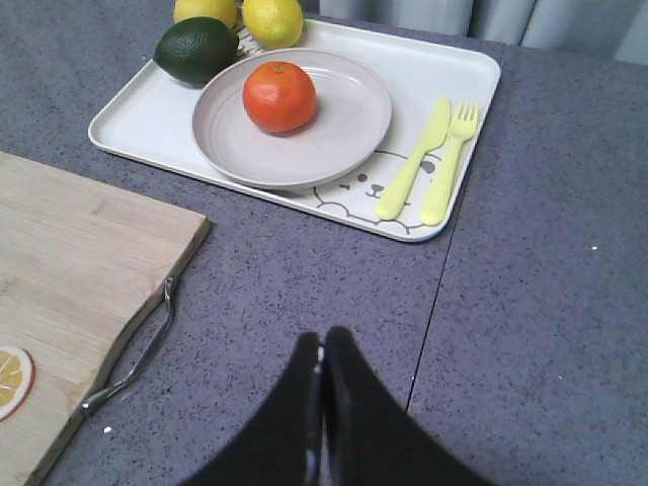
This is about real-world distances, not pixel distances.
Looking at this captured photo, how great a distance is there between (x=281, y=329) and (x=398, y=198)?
155mm

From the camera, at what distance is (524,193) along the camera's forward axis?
45.0cm

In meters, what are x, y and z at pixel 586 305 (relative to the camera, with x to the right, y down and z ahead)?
(0.202, 0.056, 0.383)

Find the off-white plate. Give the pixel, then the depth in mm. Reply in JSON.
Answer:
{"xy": [344, 128], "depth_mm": 508}

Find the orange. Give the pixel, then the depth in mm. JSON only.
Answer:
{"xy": [278, 97], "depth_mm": 464}

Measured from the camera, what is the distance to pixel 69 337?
37.6cm

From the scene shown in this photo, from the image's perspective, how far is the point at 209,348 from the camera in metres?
0.381

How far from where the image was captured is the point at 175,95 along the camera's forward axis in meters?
0.557

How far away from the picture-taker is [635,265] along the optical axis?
0.400m

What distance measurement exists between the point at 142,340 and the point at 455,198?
28.2 centimetres

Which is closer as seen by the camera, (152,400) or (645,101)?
(152,400)

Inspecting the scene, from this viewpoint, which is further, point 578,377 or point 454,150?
point 454,150

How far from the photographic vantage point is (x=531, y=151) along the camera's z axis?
18.85 inches

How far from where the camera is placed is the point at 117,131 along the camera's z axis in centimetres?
52.9

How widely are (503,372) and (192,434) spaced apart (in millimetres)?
222

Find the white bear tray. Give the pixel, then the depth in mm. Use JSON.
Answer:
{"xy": [446, 81], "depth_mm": 539}

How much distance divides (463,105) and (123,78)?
1.269ft

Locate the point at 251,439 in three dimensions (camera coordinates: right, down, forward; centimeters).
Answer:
(-1.0, 3.0, 7.2)

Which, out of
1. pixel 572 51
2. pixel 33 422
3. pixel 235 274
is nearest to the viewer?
pixel 33 422

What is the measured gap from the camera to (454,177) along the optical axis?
451 millimetres
